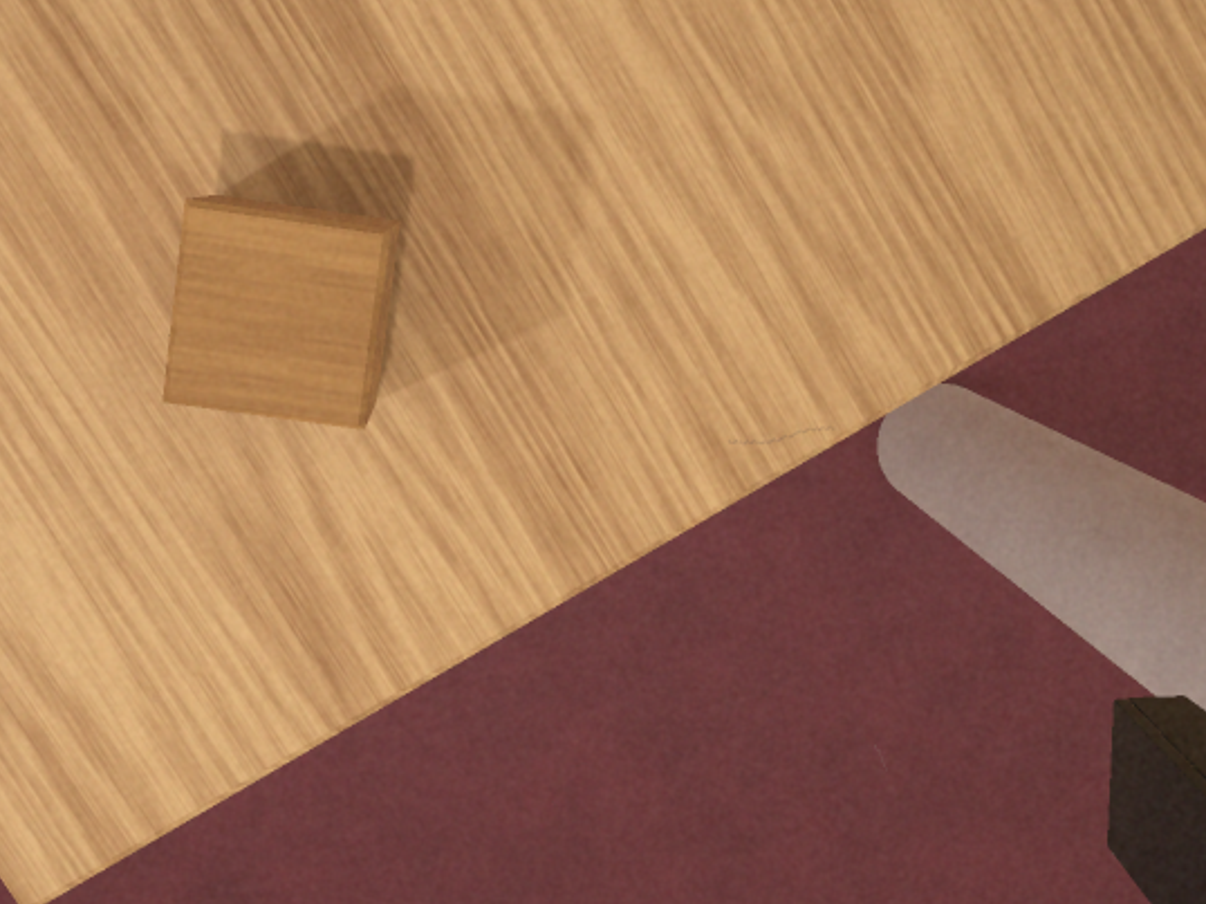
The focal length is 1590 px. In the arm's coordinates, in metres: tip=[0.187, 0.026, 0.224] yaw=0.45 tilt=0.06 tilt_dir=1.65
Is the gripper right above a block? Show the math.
Block: at (281, 310)
Spot straight below the gripper: (501, 369)
Gap right in the image ≈ -0.041 m
Gap up in the image ≈ 0.018 m
Image right, in the arm's axes = (cos(yaw), sin(yaw)) = (cos(0.45), sin(0.45)) = (0.900, 0.435)
Image up, in the arm's axes = (-sin(yaw), cos(yaw)) = (-0.435, 0.900)
Move = gap right · image right + gap up · image up = -0.041 · (0.900, 0.435) + 0.018 · (-0.435, 0.900) = (-0.045, -0.002) m
Goal = tip + move = (0.187, 0.026) + (-0.045, -0.002) = (0.142, 0.024) m
Distance to move = √((-0.045)² + (-0.002)²) = 0.045 m
Lined up (within 0.02 m)? 0.045 ≥ 0.02, so no
